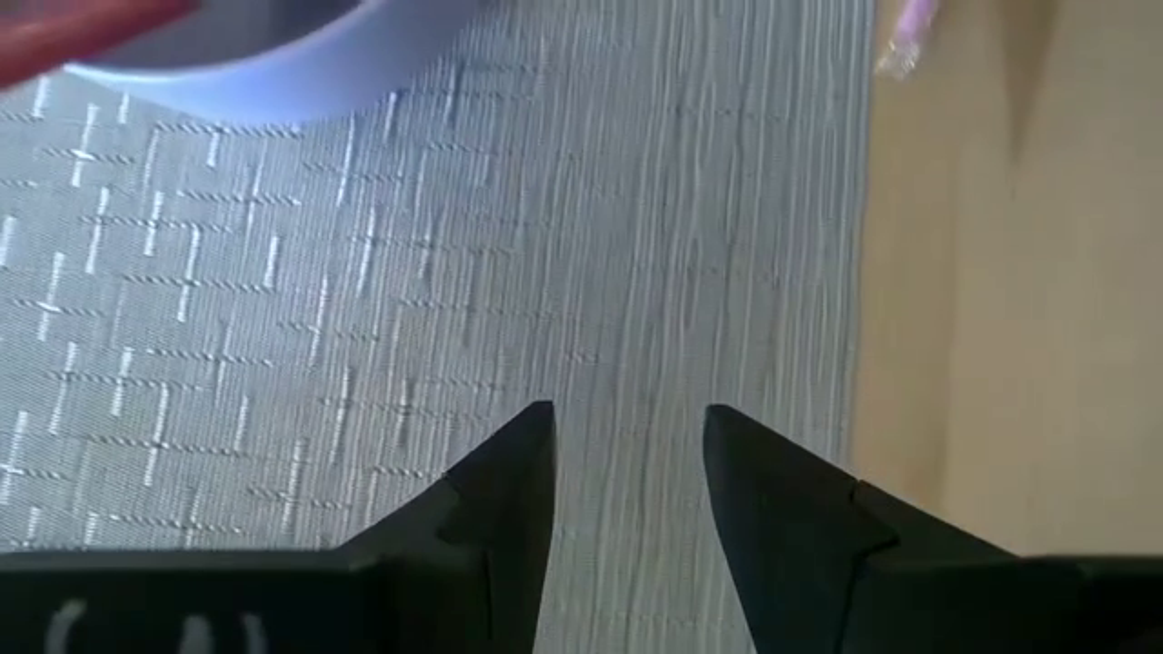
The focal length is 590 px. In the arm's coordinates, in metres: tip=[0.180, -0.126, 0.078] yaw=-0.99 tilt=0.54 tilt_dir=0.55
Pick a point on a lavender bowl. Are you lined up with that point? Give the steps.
Lavender bowl: pixel (264, 60)
Going straight down, the gripper lands at: (614, 437)
Gap right in the picture ≈ -0.079 m
Gap up in the picture ≈ 0.077 m
Picture right, in the arm's axes = (cos(yaw), sin(yaw)) = (cos(-0.99), sin(-0.99)) = (0.549, -0.836)
Picture up, in the arm's axes = (-sin(yaw), cos(yaw)) = (0.836, 0.549)
Move = gap right × picture right + gap up × picture up = -0.079 × (0.549, -0.836) + 0.077 × (0.836, 0.549) = (0.021, 0.108) m
Goal = tip + move = (0.180, -0.126) + (0.021, 0.108) = (0.201, -0.018) m
Length of the move = √(0.021² + 0.108²) = 0.110 m
Lined up (within 0.02 m)? 0.110 ≥ 0.02, so no
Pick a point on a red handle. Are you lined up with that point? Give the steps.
Red handle: pixel (59, 35)
Going straight down, the gripper lands at: (614, 437)
Gap right in the picture ≈ -0.116 m
Gap up in the picture ≈ 0.078 m
Picture right, in the arm's axes = (cos(yaw), sin(yaw)) = (cos(-0.99), sin(-0.99)) = (0.549, -0.836)
Picture up, in the arm's axes = (-sin(yaw), cos(yaw)) = (0.836, 0.549)
Move = gap right × picture right + gap up × picture up = -0.116 × (0.549, -0.836) + 0.078 × (0.836, 0.549) = (0.002, 0.140) m
Goal = tip + move = (0.180, -0.126) + (0.002, 0.140) = (0.182, 0.014) m
Length of the move = √(0.002² + 0.140²) = 0.140 m
Lined up (within 0.02 m)? 0.140 ≥ 0.02, so no
